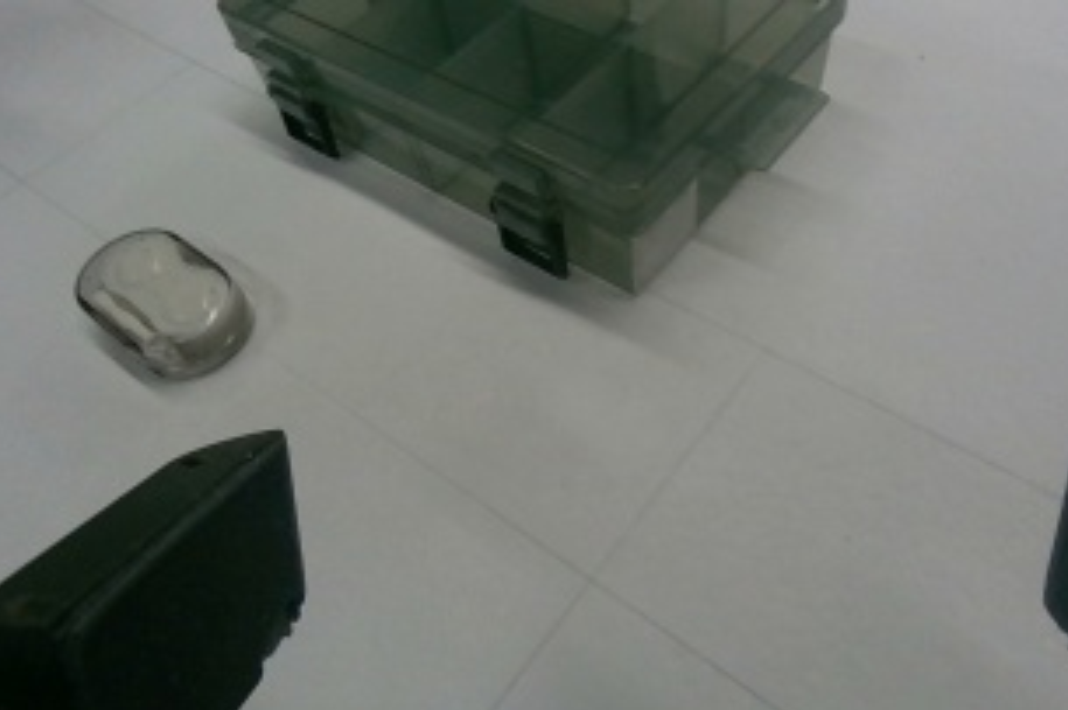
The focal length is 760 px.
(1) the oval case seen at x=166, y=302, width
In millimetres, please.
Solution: 39 mm
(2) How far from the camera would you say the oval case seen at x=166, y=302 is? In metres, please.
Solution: 0.255 m
